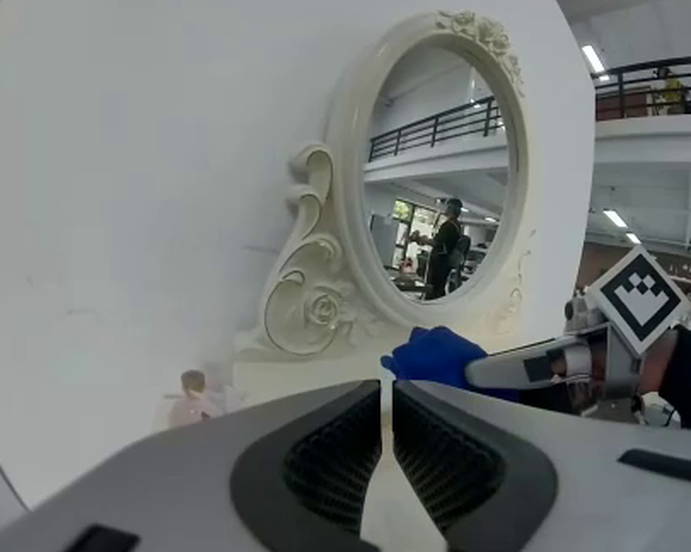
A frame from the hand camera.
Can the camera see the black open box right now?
No
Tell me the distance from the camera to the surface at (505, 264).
55.2 cm
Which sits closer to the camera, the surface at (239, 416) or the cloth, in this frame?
The surface at (239, 416)
